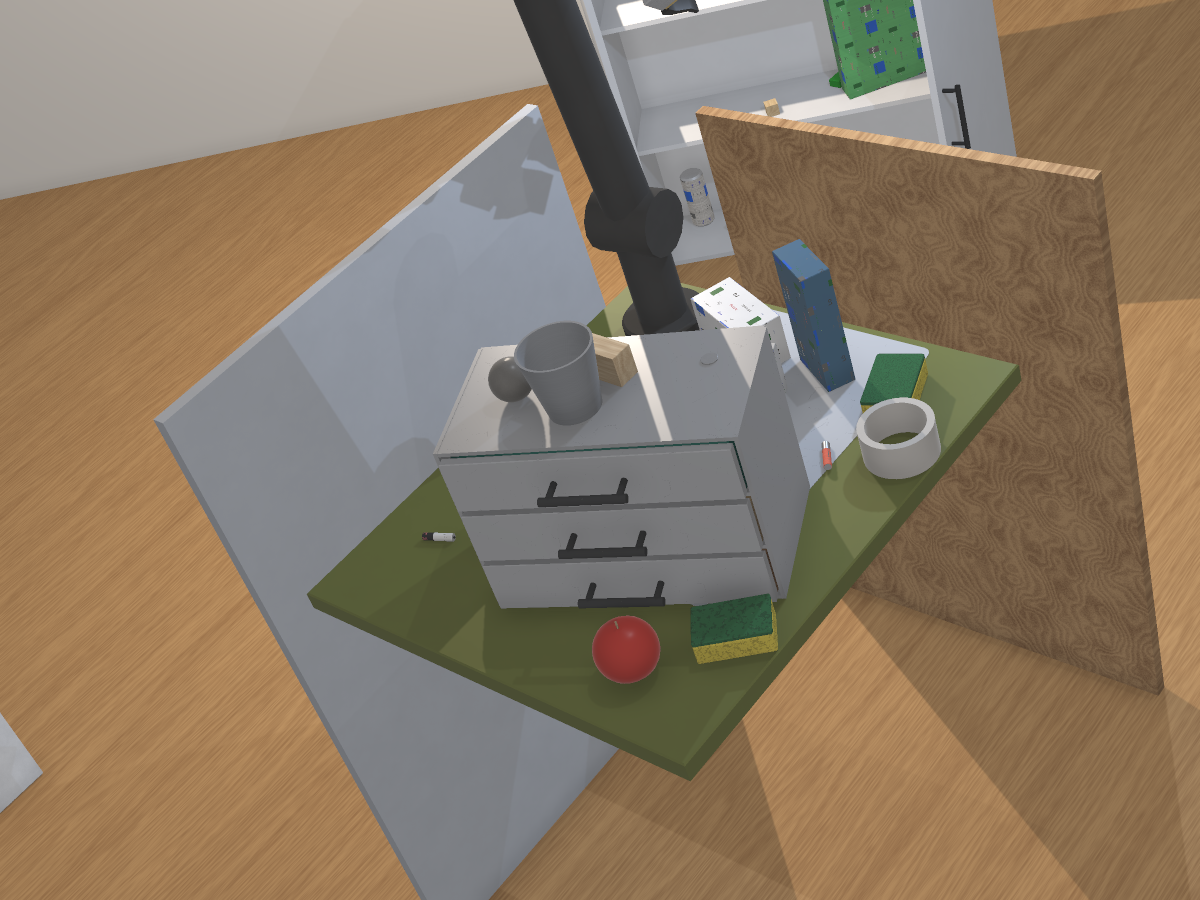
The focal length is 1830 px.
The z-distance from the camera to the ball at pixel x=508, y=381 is 2.07 m.
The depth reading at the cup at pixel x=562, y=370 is 1.98 m.
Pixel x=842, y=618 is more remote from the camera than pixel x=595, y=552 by 1.17 m.
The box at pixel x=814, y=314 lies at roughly 2.28 m from the camera.
